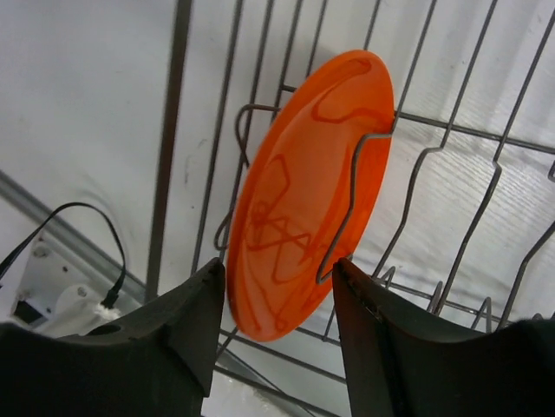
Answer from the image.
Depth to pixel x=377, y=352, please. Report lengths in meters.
0.07
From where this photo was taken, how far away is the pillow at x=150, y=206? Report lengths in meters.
No pillow in this image.
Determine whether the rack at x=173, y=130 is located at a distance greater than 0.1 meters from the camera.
Yes.
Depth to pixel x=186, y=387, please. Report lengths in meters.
0.08
